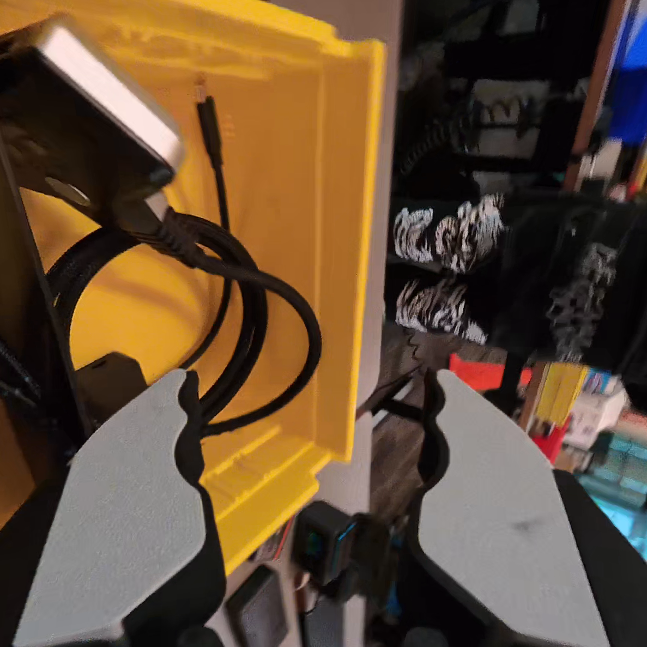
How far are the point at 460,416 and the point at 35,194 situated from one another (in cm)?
19.0

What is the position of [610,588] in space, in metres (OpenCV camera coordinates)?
(0.044, 0.041, 0.061)

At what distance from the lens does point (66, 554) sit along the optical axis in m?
0.064

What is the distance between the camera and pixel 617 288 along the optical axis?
3.329ft

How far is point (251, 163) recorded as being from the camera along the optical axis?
0.244 m

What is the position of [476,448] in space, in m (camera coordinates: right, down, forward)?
(0.033, 0.028, 0.091)

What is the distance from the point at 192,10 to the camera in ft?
0.427

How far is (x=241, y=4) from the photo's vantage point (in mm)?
138

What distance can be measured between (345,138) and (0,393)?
0.554ft

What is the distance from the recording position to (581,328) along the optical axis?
1.080 metres

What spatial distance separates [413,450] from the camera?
10.030ft

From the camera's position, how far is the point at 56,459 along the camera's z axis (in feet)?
0.475

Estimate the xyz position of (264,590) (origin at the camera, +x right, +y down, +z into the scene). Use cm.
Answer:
(-5.8, 26.5, 38.7)

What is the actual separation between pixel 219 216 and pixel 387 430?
244.2 cm

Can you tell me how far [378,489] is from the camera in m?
2.650
